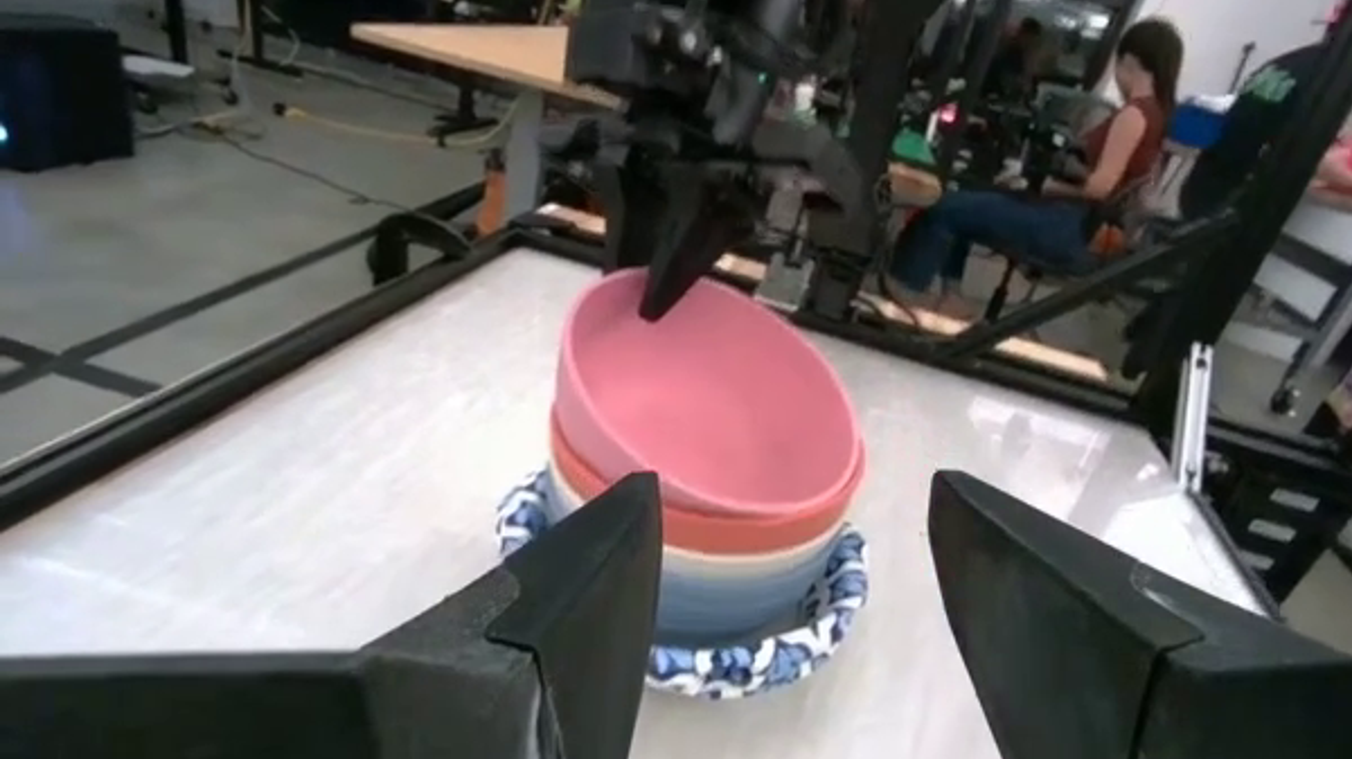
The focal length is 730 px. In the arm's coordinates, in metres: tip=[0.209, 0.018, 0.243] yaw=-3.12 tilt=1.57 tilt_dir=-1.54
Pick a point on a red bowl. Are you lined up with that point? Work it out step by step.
Red bowl: at (704, 532)
Going straight down, the gripper lands: below the picture
Gap right in the picture ≈ 0.004 m
Gap up in the picture ≈ 0.154 m
Picture right, in the arm's axes = (cos(yaw), sin(yaw)) = (cos(-3.12), sin(-3.12)) = (-1.000, -0.022)
Picture up, in the arm's axes = (-sin(yaw), cos(yaw)) = (0.022, -1.000)
Move = gap right × picture right + gap up × picture up = 0.004 × (-1.000, -0.022) + 0.154 × (0.022, -1.000) = (-0.001, -0.154) m
Target = tip + move = (0.209, 0.018) + (-0.001, -0.154) = (0.208, -0.136) m
Length of the move = √((-0.001)² + (-0.154)²) = 0.154 m
Lined up (within 0.02 m)? 0.154 ≥ 0.02, so no
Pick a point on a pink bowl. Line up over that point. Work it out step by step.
Pink bowl: at (704, 399)
Going straight down, the gripper lands: below the picture
Gap right in the picture ≈ -0.003 m
Gap up in the picture ≈ 0.262 m
Picture right, in the arm's axes = (cos(yaw), sin(yaw)) = (cos(-3.12), sin(-3.12)) = (-1.000, -0.022)
Picture up, in the arm's axes = (-sin(yaw), cos(yaw)) = (0.022, -1.000)
Move = gap right × picture right + gap up × picture up = -0.003 × (-1.000, -0.022) + 0.262 × (0.022, -1.000) = (0.009, -0.262) m
Target = tip + move = (0.209, 0.018) + (0.009, -0.262) = (0.218, -0.244) m
Length of the move = √(0.009² + (-0.262)²) = 0.262 m
Lined up before moving (within 0.02 m)? 0.262 ≥ 0.02, so no
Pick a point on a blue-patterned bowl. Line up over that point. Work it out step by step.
Blue-patterned bowl: at (737, 670)
Going straight down, the gripper lands: below the picture
Gap right in the picture ≈ 0.032 m
Gap up in the picture ≈ 0.145 m
Picture right, in the arm's axes = (cos(yaw), sin(yaw)) = (cos(-3.12), sin(-3.12)) = (-1.000, -0.022)
Picture up, in the arm's axes = (-sin(yaw), cos(yaw)) = (0.022, -1.000)
Move = gap right × picture right + gap up × picture up = 0.032 × (-1.000, -0.022) + 0.145 × (0.022, -1.000) = (-0.029, -0.146) m
Target = tip + move = (0.209, 0.018) + (-0.029, -0.146) = (0.180, -0.128) m
Length of the move = √((-0.029)² + (-0.146)²) = 0.149 m
Lined up before moving (within 0.02 m)? 0.149 ≥ 0.02, so no
